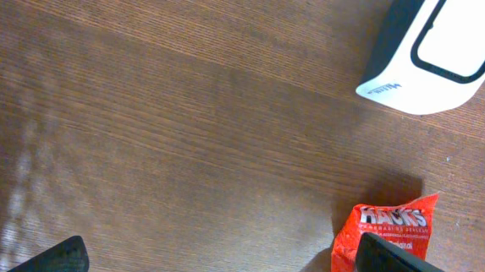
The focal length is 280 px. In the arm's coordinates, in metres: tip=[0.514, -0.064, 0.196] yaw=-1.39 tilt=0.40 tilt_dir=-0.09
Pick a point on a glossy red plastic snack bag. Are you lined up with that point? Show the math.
Glossy red plastic snack bag: at (401, 223)
Where the gripper would land: (202, 169)
Gap right in the image ≈ 0.209 m
Gap up in the image ≈ -0.054 m
Image right, in the arm's axes = (cos(yaw), sin(yaw)) = (cos(-1.39), sin(-1.39)) = (0.180, -0.984)
Image up, in the arm's axes = (-sin(yaw), cos(yaw)) = (0.984, 0.180)
Move = gap right · image right + gap up · image up = 0.209 · (0.180, -0.984) + (-0.054) · (0.984, 0.180) = (-0.016, -0.215) m
New position = tip + move = (0.514, -0.064) + (-0.016, -0.215) = (0.498, -0.279) m
Distance to move = √((-0.016)² + (-0.215)²) = 0.216 m
Lined up (within 0.02 m)? 0.216 ≥ 0.02, so no
